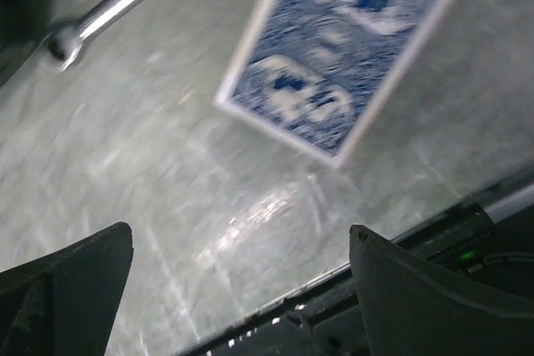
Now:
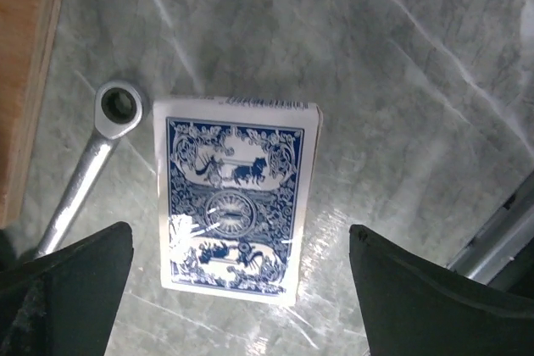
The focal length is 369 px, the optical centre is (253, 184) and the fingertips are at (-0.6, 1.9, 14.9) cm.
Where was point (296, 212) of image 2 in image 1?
[393, 68]
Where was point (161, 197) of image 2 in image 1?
out of view
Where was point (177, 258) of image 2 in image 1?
[251, 75]
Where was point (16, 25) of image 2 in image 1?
out of view
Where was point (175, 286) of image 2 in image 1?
[230, 106]
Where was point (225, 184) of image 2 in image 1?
[340, 8]
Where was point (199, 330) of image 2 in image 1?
[213, 176]
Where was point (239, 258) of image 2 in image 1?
[311, 98]
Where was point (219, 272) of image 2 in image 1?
[284, 106]
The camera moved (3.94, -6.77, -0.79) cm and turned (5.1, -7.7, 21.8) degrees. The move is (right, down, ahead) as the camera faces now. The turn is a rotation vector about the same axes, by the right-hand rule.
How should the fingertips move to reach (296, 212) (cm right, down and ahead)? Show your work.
Match in image 1: (393, 68)
Lens distortion: small
Corrected for the turn = (393, 68) rotated by (-5.1, 7.7, -21.8) degrees = (397, 44)
Parallax in y = 44 - 212 = -168 px
Pixels from centre = 44 - 184 = -140 px
Depth = (focal length · move down - pixels from centre · move ahead) / parallax = (369 · (-6.77) - (-140) · (-0.79)) / (-168) = (-2498.13 - 110.6) / (-168) = -2608.73 / (-168) = 15.5 cm
Right of the camera = (x - centre x) · depth / focal length = (296 - 253) · 15.5 / 369 = 1.8 cm
Down from the camera = (y - centre y) · depth / focal length = (212 - 184) · 15.5 / 369 = 1.2 cm
From the fingertips = (right, down, depth) - fingertips = (1.8, 1.2, 15.5) - (-0.6, 1.9, 14.9) = (2.4, -0.7, 0.6) cm
Between the fingers? maybe
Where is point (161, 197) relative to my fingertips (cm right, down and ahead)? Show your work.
Match in image 1: out of view, so can't triangulate
Depth ≈ 16.0 cm
Right of the camera = (x - centre x) · depth / focal length = (161 - 253) · 16.0 / 369 = -4.0 cm
Down from the camera = (y - centre y) · depth / focal length = (197 - 184) · 16.0 / 369 = 0.6 cm
From the fingertips = (right, down, depth) - fingertips = (-4.0, 0.6, 16.0) - (-0.6, 1.9, 14.9) = (-3.4, -1.3, 1.1) cm
Between the fingers? no
